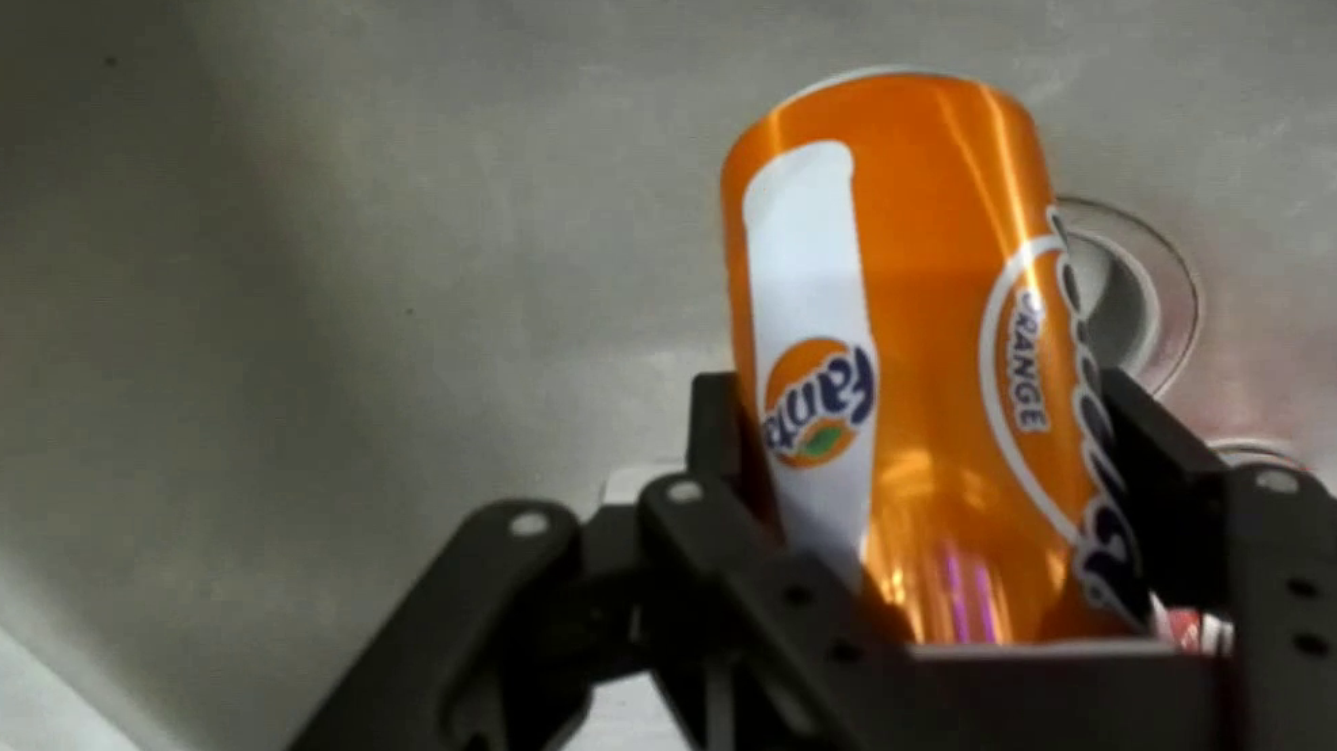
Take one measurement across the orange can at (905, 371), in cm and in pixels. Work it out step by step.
True size ~ 5.1 cm
Edge pixels: (744, 406), (1085, 334)
Size in the image = sqrt((1085 - 744)**2 + (406 - 334)**2) = 349 px
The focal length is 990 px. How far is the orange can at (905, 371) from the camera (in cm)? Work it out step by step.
Depth = focal length * true size / size in the image = 990 * 5.1 / 349 = 14.5 cm
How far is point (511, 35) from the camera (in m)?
0.208
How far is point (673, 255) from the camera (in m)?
0.256
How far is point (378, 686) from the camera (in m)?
0.091
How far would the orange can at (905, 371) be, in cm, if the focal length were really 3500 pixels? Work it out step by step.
Depth = focal length * true size / size in the image = 3500 * 5.1 / 349 = 51.1 cm
